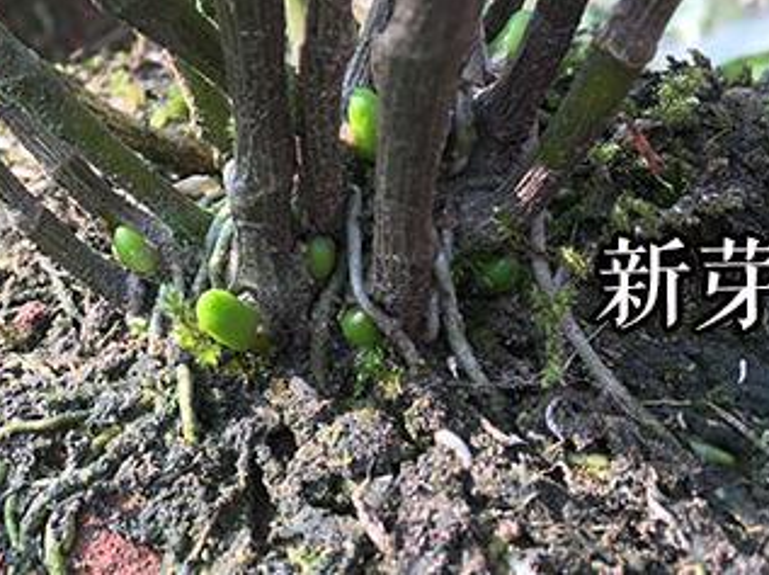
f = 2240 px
Q: Depth estimate for the root @ [585, 345], please. Answer in metres. Round it. Leave out the unit.
A: 0.47
